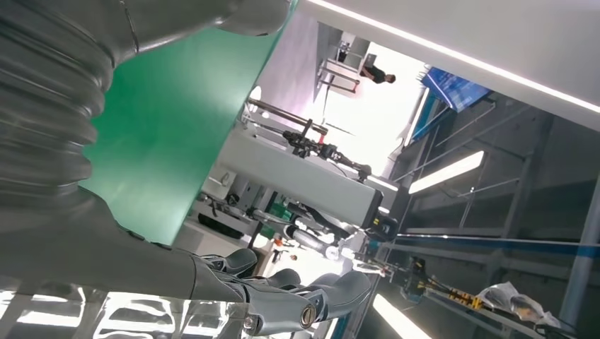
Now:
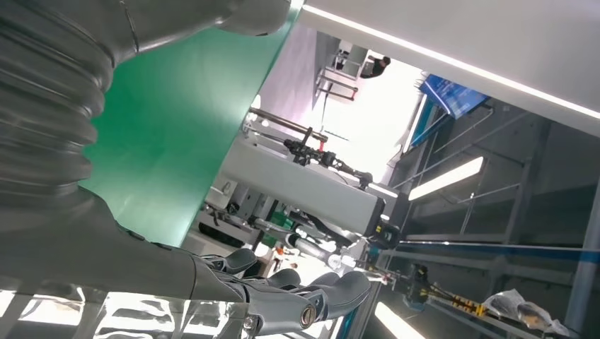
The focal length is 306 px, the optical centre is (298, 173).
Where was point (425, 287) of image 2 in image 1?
[423, 279]
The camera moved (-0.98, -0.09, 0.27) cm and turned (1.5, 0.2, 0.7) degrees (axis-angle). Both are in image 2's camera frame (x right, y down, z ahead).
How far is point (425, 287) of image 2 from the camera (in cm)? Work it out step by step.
Match in image 1: (423, 279)
Lens distortion: small
With the camera's turn undone = (423, 279) rotated by (-1.5, -0.2, -0.7) degrees = (424, 286)
Shift in x = 424 - 425 = -1 px, too small to triangulate
Depth by eye ≈ 269.1 cm
